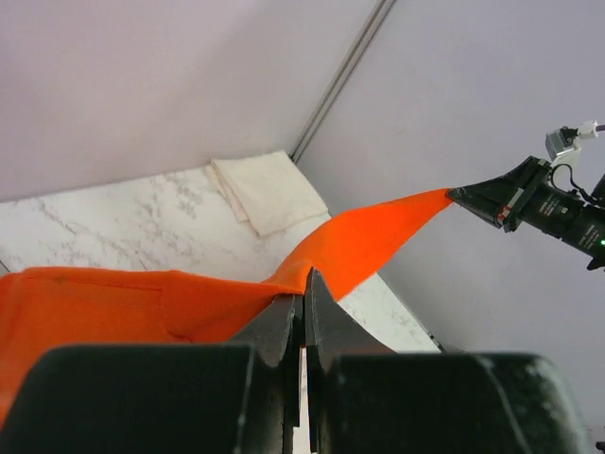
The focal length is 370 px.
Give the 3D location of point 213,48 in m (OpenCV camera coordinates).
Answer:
(-0.171, -0.325, 0.664)

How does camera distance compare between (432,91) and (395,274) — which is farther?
(395,274)

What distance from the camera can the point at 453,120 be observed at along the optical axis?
82.4cm

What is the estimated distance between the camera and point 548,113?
0.704 meters

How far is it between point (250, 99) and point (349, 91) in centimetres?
28.6

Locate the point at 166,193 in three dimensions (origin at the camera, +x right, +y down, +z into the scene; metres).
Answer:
(-0.313, -0.078, 0.820)

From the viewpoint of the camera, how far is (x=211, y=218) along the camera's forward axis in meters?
0.836

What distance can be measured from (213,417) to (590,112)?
2.792 ft

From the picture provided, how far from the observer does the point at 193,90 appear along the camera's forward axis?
2.340 ft

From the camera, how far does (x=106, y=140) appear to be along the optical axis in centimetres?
67.6

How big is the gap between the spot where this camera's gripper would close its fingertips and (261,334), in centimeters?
6.9

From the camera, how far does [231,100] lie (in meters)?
0.802

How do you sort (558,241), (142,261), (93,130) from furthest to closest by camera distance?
1. (558,241)
2. (142,261)
3. (93,130)

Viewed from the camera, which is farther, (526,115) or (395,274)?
(395,274)

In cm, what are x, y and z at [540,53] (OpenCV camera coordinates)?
(43.7, -33.0, 68.9)

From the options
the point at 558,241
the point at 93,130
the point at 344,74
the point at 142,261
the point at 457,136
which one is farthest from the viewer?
the point at 344,74

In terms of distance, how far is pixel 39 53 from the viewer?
19.54 inches

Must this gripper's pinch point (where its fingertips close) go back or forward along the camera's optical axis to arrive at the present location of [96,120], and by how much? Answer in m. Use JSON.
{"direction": "forward", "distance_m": 0.482}

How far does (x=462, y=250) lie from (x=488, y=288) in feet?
0.351

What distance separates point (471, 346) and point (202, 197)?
0.765 metres

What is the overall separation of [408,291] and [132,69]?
2.664ft

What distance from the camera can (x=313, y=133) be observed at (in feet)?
3.559

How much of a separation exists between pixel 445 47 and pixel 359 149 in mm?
318

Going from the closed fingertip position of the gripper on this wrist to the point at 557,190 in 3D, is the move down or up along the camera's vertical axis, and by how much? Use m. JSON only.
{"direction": "up", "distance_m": 0.067}

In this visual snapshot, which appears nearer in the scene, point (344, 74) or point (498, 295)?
point (498, 295)

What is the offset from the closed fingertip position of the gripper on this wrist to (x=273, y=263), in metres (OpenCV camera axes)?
(-0.076, 0.060, 0.691)

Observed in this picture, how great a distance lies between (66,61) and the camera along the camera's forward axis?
525 millimetres
